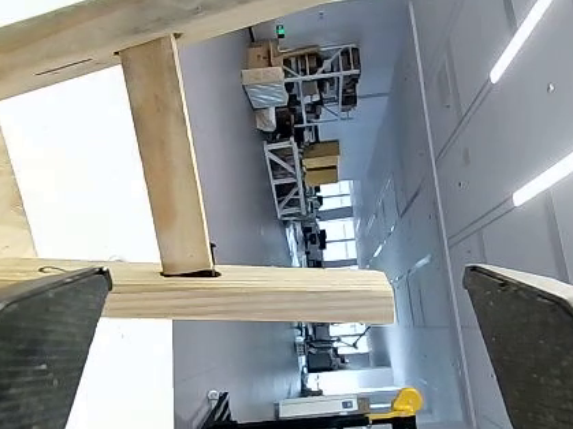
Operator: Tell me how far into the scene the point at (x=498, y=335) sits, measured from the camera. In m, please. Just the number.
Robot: 0.086
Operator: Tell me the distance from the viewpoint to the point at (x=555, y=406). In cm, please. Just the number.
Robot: 6.6
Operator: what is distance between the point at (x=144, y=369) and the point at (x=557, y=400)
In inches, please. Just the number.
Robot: 16.1
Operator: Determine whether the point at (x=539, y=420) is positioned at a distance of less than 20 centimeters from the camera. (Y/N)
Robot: Y
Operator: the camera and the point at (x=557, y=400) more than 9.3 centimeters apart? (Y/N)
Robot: N
